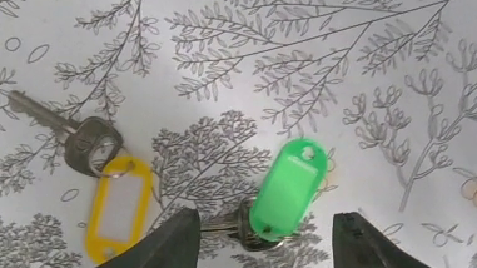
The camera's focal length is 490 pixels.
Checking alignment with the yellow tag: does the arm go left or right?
My answer: left.
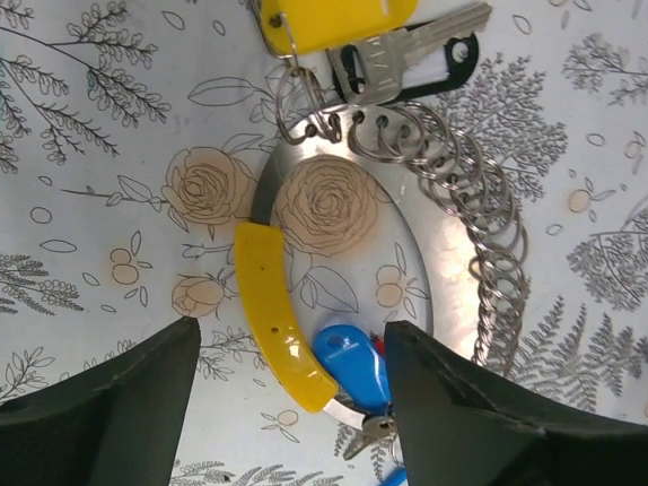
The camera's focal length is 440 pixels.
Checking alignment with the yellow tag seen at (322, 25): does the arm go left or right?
My answer: right.
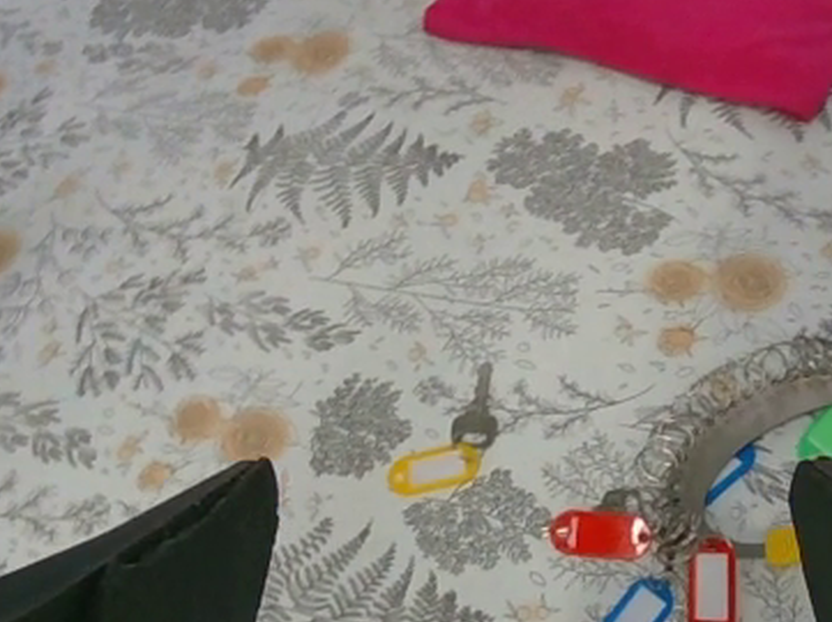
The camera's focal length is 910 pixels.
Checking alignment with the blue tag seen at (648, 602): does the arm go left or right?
My answer: right.
